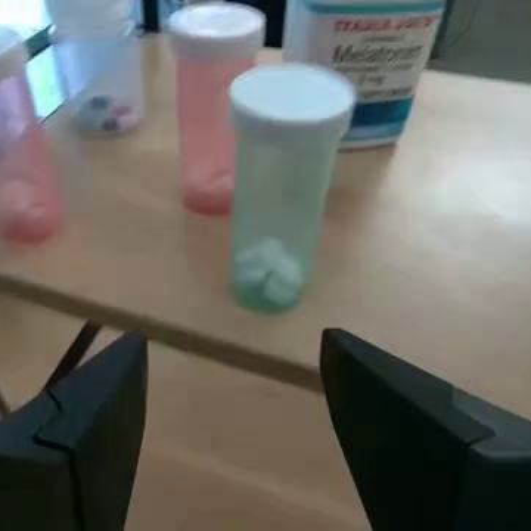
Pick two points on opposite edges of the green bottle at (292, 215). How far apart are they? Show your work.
Real span ≈ 6.5 cm
Opposite edges: (292, 62), (292, 306)
Apparent span = 306 - 62 = 244 px
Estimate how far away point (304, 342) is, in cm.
13.2
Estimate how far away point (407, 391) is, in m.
0.073
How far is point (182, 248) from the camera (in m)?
0.158
